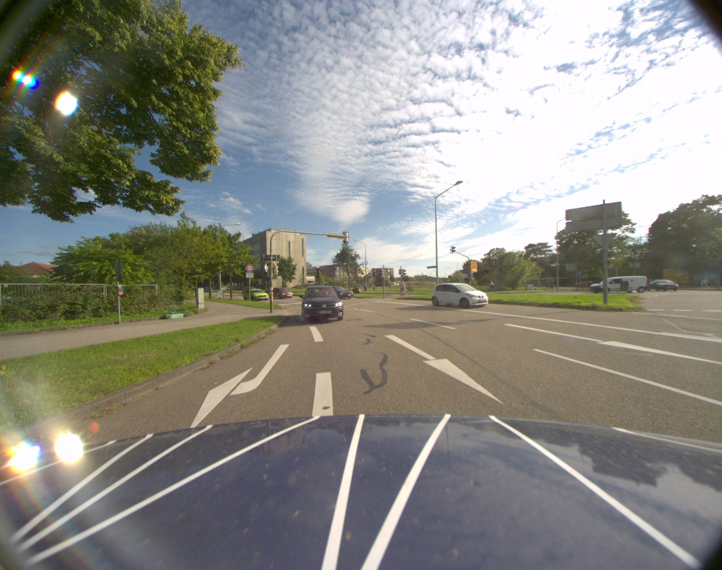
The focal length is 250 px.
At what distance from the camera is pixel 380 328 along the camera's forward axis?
9.82m

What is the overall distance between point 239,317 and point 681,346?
16.5 metres

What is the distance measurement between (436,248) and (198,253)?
72.3ft

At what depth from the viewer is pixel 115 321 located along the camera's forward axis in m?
12.5

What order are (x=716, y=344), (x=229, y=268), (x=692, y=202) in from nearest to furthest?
1. (x=716, y=344)
2. (x=229, y=268)
3. (x=692, y=202)

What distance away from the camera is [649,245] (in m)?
49.0

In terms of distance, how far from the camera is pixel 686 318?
30.2ft

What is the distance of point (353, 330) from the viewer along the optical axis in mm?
9632

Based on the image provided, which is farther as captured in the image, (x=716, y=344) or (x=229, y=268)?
(x=229, y=268)

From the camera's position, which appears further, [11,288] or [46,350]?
[11,288]

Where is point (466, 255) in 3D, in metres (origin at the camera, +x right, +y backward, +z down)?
(14.65, -35.64, -4.47)

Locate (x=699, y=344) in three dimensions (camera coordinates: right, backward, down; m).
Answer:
(7.96, -5.98, 1.33)

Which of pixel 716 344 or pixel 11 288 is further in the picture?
pixel 11 288

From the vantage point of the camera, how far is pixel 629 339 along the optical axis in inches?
266

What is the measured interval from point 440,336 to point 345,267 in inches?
1979

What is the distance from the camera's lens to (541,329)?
839cm

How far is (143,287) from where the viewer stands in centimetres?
1812

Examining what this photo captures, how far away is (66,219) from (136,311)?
44.5 ft

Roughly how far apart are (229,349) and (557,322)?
37.2 feet

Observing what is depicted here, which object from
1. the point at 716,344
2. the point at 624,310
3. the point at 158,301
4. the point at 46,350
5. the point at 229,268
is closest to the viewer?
the point at 716,344

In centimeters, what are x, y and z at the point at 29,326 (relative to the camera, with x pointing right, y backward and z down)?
(-1432, -1089, 167)

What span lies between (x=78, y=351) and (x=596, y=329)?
50.0ft

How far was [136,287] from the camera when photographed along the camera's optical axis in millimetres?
16084
